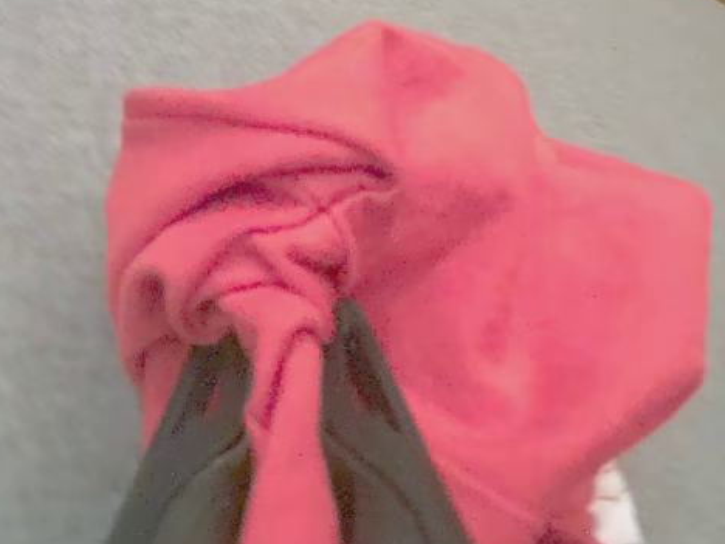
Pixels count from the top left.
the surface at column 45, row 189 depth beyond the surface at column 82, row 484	2.3 cm
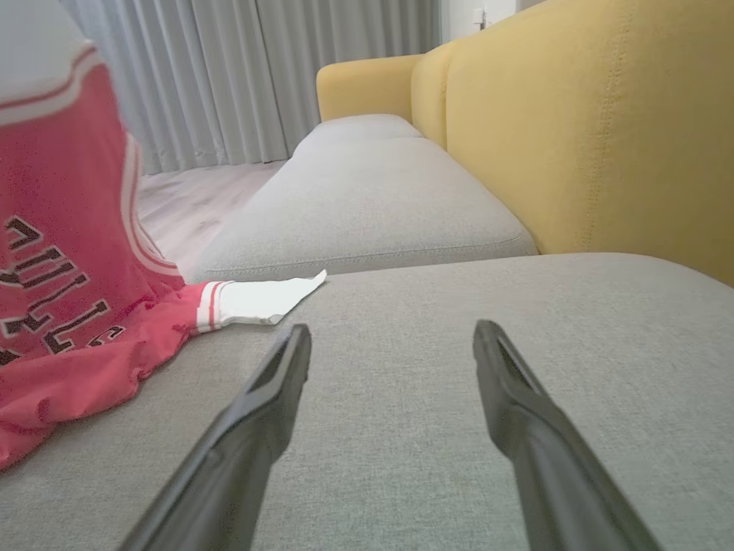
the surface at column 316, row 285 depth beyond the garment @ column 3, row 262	16.3 cm
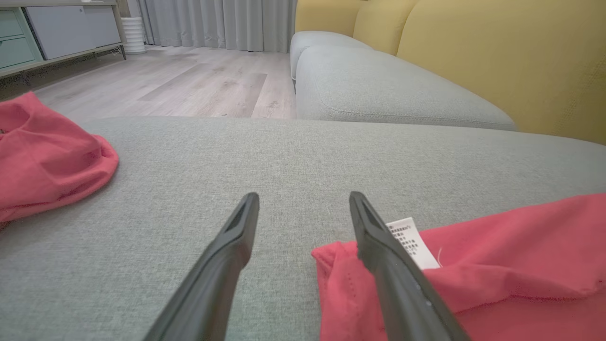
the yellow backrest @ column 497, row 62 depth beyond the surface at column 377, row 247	64.9 cm
